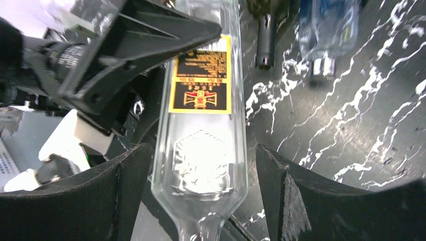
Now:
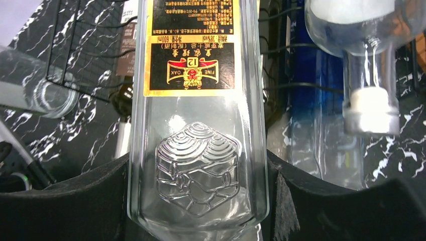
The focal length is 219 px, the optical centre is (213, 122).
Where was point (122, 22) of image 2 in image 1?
out of view
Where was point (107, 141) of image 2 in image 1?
hidden
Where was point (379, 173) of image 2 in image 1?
[384, 52]
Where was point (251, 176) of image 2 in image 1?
moved
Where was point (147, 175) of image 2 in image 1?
moved
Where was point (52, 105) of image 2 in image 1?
hidden
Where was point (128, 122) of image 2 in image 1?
hidden
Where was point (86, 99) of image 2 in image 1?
hidden
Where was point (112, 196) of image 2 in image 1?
on the gripper
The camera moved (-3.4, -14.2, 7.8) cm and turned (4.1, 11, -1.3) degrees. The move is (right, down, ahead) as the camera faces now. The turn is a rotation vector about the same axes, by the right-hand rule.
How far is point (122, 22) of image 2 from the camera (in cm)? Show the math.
Same point in image 1: out of view, so can't triangulate
Depth ~ 31.1 cm
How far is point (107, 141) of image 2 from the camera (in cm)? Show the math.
Same point in image 1: hidden, so can't triangulate
Depth ~ 38.1 cm
